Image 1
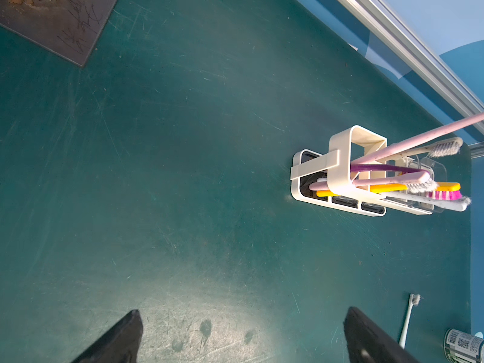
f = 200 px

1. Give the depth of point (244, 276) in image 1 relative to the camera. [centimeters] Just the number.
28.7
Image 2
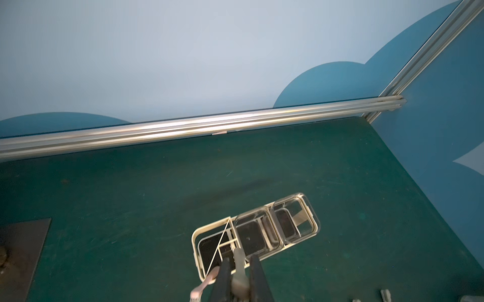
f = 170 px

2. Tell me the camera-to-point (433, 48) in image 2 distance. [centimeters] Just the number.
44.4
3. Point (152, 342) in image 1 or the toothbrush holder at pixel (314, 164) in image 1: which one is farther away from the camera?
toothbrush holder at pixel (314, 164) in image 1
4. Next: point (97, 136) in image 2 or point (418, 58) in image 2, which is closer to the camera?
point (97, 136) in image 2
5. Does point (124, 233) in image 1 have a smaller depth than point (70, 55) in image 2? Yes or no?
Yes.
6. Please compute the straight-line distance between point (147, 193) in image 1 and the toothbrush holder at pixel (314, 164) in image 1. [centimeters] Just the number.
22.9
